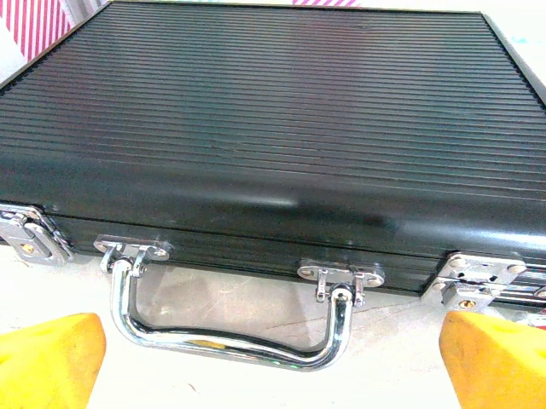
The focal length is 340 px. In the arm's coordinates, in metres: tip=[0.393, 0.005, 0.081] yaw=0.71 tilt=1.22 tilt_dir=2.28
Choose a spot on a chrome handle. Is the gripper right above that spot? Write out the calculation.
Chrome handle: pixel (229, 341)
Spot straight below the gripper: (269, 395)
Gap right in the picture: about -0.017 m
Gap up in the picture: about 0.019 m
Picture right, in the arm's axes = (cos(yaw), sin(yaw)) = (cos(0.71), sin(0.71)) = (0.758, 0.652)
Picture up, in the arm's axes = (-sin(yaw), cos(yaw)) = (-0.652, 0.758)
Move = gap right * picture right + gap up * picture up = -0.017 * (0.758, 0.652) + 0.019 * (-0.652, 0.758) = (-0.025, 0.003) m
New position = tip + move = (0.393, 0.005) + (-0.025, 0.003) = (0.368, 0.008) m
Length of the move = sqrt((-0.025)^2 + 0.003^2) = 0.025 m
Lined up (within 0.02 m)? 0.025 >= 0.02, so no
